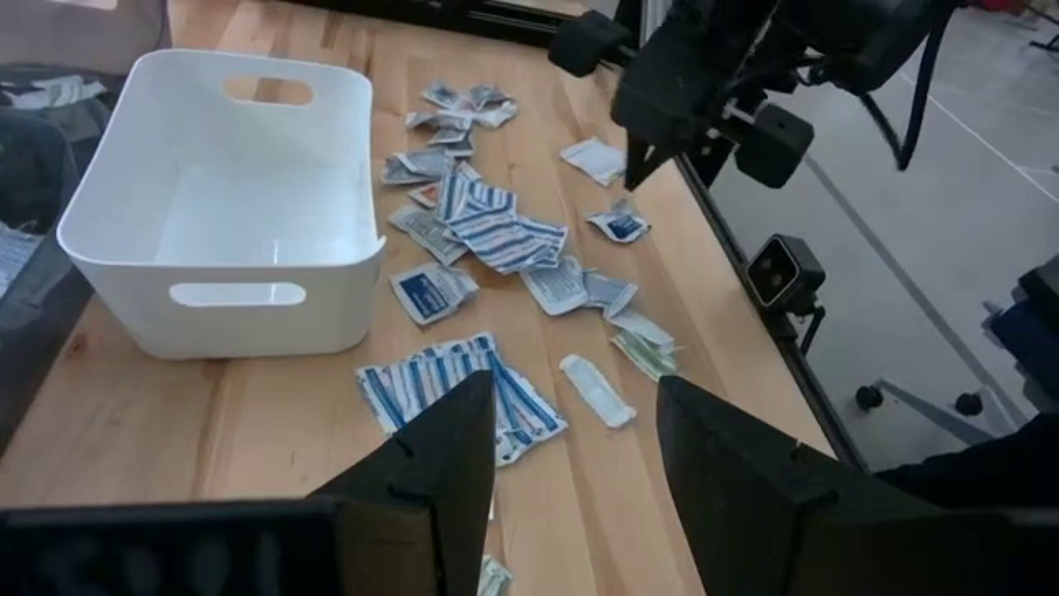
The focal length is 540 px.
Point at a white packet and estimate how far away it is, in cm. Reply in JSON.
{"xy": [586, 378], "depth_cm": 34.4}
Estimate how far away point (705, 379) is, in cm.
37.0
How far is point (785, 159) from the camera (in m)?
0.335
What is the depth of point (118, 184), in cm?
28.0
